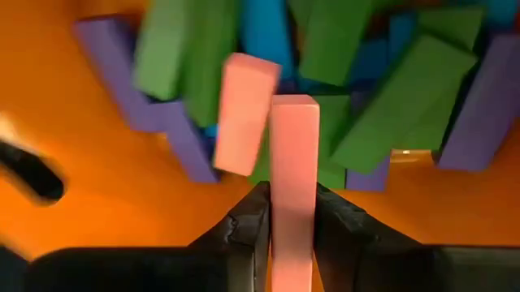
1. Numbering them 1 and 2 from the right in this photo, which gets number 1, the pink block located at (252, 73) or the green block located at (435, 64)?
the green block
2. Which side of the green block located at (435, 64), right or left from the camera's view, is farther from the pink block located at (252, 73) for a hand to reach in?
right
